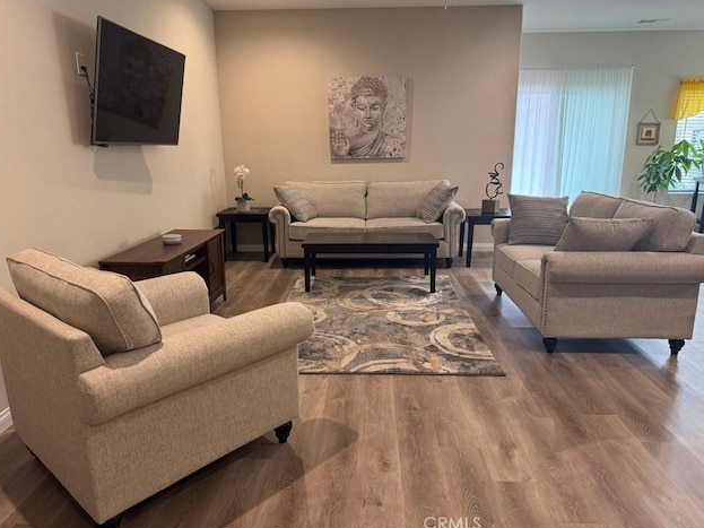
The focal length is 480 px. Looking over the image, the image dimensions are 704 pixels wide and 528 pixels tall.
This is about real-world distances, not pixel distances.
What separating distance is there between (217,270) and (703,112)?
283 inches

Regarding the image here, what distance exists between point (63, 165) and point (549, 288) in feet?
9.53

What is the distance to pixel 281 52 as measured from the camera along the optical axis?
5565 millimetres

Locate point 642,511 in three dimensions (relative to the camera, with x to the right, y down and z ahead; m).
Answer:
(1.05, 0.89, 1.74)

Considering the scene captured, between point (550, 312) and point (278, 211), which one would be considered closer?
point (550, 312)

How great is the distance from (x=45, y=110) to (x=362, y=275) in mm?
3067

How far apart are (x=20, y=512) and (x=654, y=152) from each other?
315 inches

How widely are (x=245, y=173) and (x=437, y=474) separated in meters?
4.37

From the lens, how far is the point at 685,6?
5.41 meters

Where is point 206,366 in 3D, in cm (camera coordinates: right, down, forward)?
(-51, 36, 167)

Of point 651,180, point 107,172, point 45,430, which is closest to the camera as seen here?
point 45,430

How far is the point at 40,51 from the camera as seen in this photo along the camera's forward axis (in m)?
2.51

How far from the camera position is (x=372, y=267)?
521cm

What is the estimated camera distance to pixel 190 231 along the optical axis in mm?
4056

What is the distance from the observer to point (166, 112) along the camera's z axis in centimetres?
375

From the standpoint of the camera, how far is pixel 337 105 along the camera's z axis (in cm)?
564

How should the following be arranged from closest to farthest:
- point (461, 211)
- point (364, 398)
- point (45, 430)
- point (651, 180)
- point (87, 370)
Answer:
point (87, 370)
point (45, 430)
point (364, 398)
point (461, 211)
point (651, 180)

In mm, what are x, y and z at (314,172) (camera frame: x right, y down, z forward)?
(-455, -1116, 5863)

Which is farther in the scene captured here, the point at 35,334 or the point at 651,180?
the point at 651,180

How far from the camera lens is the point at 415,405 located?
8.12 ft

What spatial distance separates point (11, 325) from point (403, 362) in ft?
6.53

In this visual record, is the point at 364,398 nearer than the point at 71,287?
No

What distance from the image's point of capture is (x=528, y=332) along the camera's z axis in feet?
11.1
